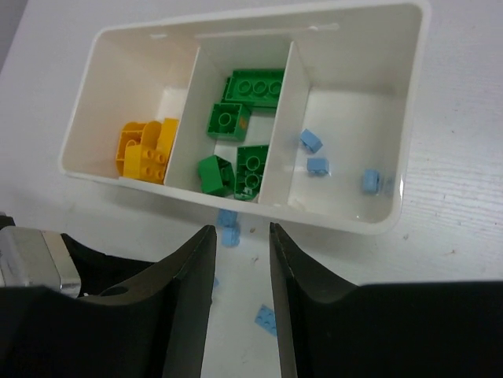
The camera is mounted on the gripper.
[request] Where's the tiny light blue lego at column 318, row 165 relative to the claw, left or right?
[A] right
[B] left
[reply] [A]
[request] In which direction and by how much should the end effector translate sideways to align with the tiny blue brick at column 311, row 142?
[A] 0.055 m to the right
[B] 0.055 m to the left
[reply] [A]
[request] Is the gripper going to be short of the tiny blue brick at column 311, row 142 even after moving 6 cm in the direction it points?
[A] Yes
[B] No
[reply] [A]
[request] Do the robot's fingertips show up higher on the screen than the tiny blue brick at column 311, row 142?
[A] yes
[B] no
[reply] [B]
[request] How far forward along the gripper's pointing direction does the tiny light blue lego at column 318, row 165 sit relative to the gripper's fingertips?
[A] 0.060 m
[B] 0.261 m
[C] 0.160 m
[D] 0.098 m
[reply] [D]
